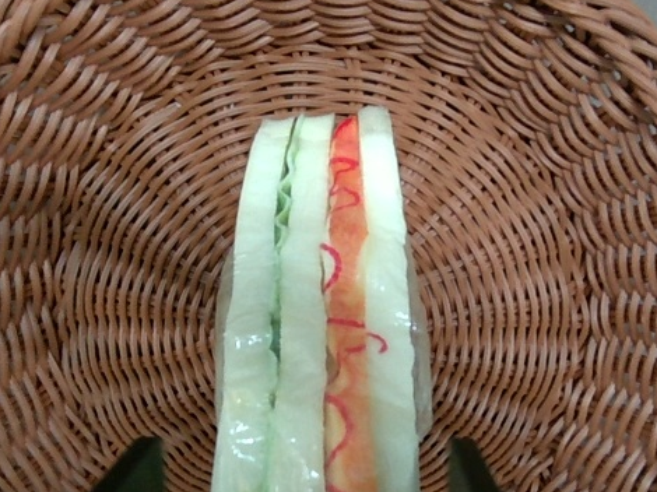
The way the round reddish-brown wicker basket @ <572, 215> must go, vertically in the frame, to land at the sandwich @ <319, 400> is down.
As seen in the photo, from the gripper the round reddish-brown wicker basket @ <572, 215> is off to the right.
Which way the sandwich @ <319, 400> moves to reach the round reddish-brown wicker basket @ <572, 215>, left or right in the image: right.
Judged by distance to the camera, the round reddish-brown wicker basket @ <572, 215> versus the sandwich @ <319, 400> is farther.
